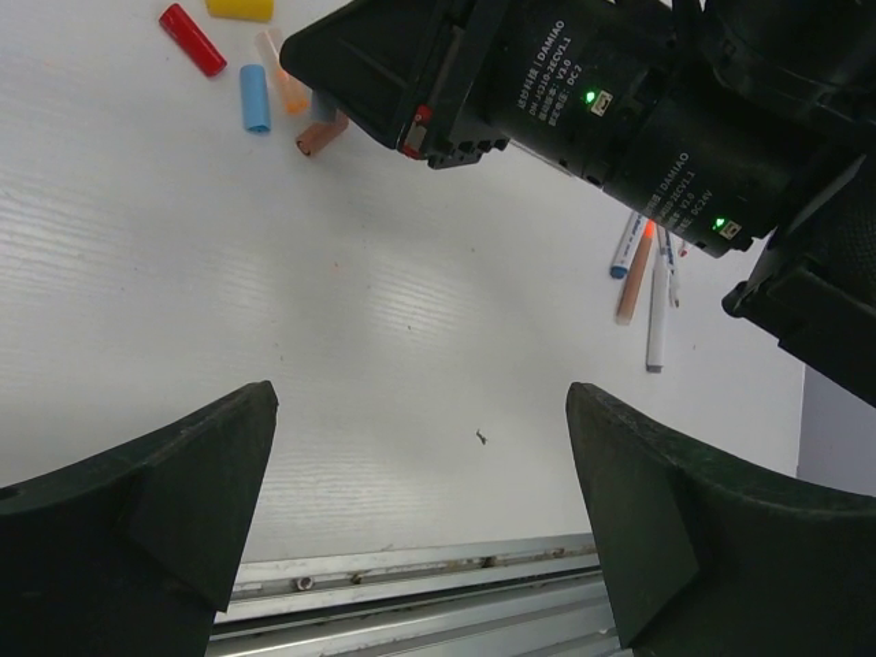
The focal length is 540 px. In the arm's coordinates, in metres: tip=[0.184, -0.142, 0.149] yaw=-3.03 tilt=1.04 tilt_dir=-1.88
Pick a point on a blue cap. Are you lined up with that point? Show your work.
Blue cap: at (253, 82)
Where the gripper would land if it went straight down: (261, 373)
Error right in the picture ~ -0.007 m
Error up in the picture ~ 0.145 m
Picture right, in the arm's axes = (cos(yaw), sin(yaw)) = (cos(-3.03), sin(-3.03)) = (-0.994, -0.111)
Picture up, in the arm's axes = (-sin(yaw), cos(yaw)) = (0.111, -0.994)
Move = error right * picture right + error up * picture up = -0.007 * (-0.994, -0.111) + 0.145 * (0.111, -0.994) = (0.023, -0.143) m
New position = tip + move = (0.184, -0.142) + (0.023, -0.143) = (0.207, -0.285) m
Length of the move = sqrt(0.023**2 + (-0.143)**2) = 0.145 m
Lined up (within 0.02 m)? 0.145 >= 0.02, so no
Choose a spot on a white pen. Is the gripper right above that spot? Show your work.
White pen: at (622, 263)
Where the gripper would land if it went straight down: (261, 373)
Error right in the picture ~ 0.289 m
Error up in the picture ~ 0.080 m
Picture right, in the arm's axes = (cos(yaw), sin(yaw)) = (cos(-3.03), sin(-3.03)) = (-0.994, -0.111)
Picture up, in the arm's axes = (-sin(yaw), cos(yaw)) = (0.111, -0.994)
Move = error right * picture right + error up * picture up = 0.289 * (-0.994, -0.111) + 0.080 * (0.111, -0.994) = (-0.278, -0.112) m
New position = tip + move = (0.184, -0.142) + (-0.278, -0.112) = (-0.094, -0.254) m
Length of the move = sqrt((-0.278)**2 + (-0.112)**2) = 0.300 m
Lined up (within 0.02 m)? 0.300 >= 0.02, so no
